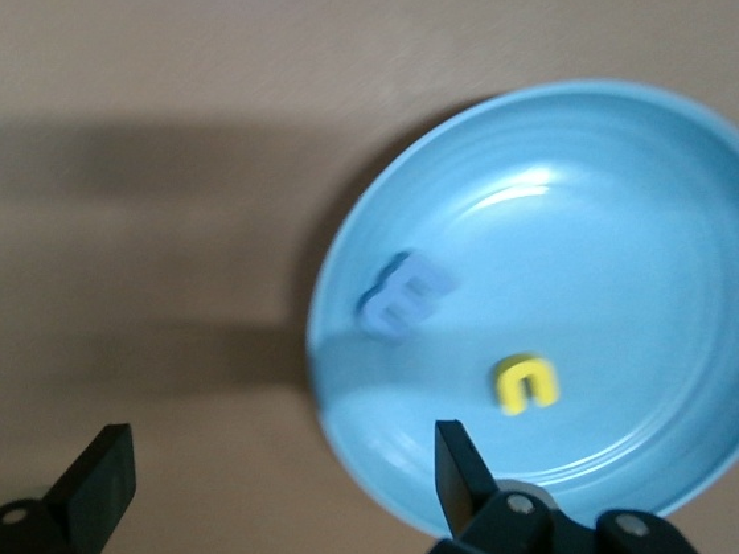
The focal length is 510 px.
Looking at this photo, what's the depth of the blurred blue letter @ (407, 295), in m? about 0.211 m
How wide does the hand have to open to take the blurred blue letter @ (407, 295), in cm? about 3.7 cm
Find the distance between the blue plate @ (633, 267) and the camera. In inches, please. about 8.5 in
